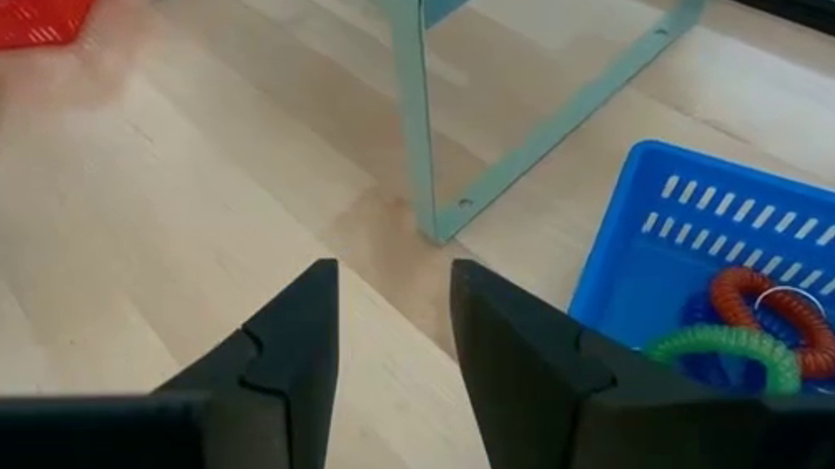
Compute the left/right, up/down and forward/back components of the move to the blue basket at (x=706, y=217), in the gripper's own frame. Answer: right 14.1 centimetres, down 3.5 centimetres, forward 11.5 centimetres
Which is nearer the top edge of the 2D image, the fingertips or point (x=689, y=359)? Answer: the fingertips
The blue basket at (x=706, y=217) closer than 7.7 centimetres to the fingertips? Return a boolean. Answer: false
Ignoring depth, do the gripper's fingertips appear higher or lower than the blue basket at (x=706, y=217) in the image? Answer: lower
